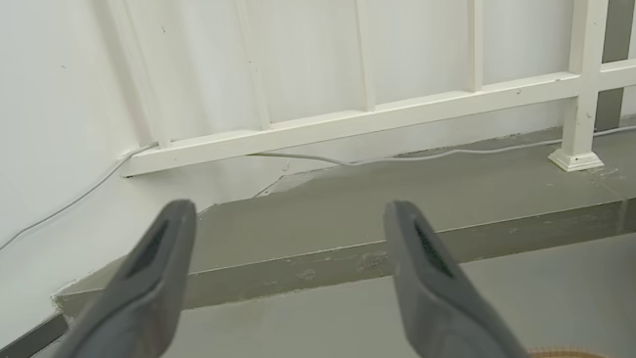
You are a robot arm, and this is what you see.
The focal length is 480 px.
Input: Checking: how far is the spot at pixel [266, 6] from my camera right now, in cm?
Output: roughly 99.5 cm
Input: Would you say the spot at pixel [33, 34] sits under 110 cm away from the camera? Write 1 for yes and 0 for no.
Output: 1
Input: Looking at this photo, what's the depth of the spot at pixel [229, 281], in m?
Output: roughly 0.825 m
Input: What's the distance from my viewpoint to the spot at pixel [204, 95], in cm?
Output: roughly 95.1 cm
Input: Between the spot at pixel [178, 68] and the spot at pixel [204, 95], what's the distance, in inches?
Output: roughly 3.2 in
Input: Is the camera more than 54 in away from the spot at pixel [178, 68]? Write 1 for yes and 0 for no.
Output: 0
